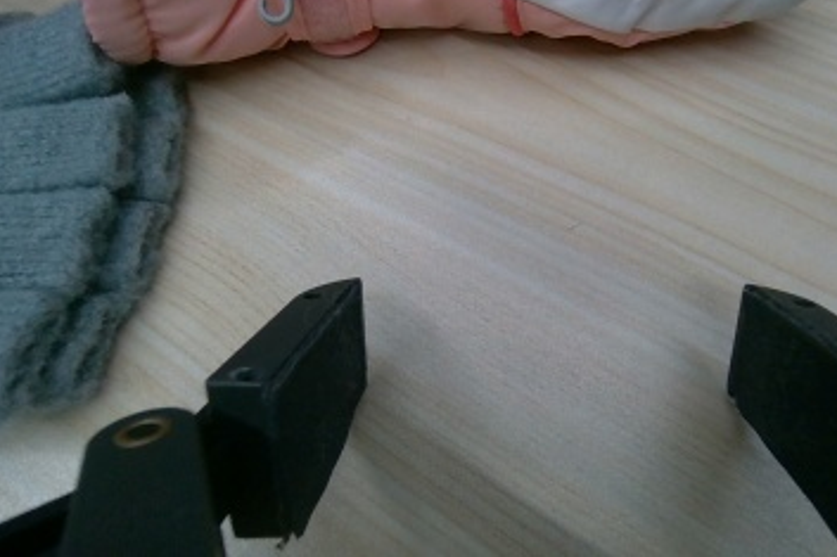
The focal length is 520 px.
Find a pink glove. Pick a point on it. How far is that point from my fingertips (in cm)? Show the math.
Where the fingertips would meet: pixel (537, 302), depth ≈ 11.2 cm
Pink glove: pixel (181, 27), depth ≈ 11.8 cm
Forward = object depth - fingertip depth = 11.8 - 11.2 = 0.6 cm
Right of the fingertips ≈ -8.2 cm
Down from the fingertips ≈ -6.3 cm
Distance = √(forward² + right² + down²) = √(0.6² + (-8.2)² + (-6.3)²) = 10.4 cm
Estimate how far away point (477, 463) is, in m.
0.10
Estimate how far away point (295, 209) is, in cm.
12.3
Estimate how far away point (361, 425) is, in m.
0.10
